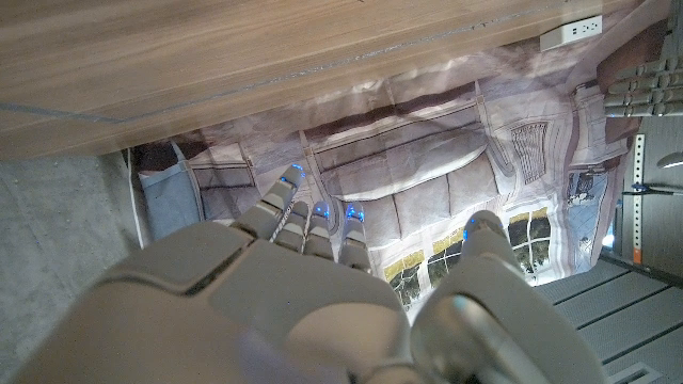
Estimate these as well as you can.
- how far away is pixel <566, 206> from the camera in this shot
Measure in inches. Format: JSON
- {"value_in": 36.0}
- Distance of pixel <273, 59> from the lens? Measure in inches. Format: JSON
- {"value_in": 12.8}
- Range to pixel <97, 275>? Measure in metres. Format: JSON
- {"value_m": 0.530}
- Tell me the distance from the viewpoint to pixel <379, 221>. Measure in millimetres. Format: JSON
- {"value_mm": 711}
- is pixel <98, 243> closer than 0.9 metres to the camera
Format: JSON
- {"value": true}
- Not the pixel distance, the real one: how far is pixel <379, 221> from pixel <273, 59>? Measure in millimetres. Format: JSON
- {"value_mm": 495}
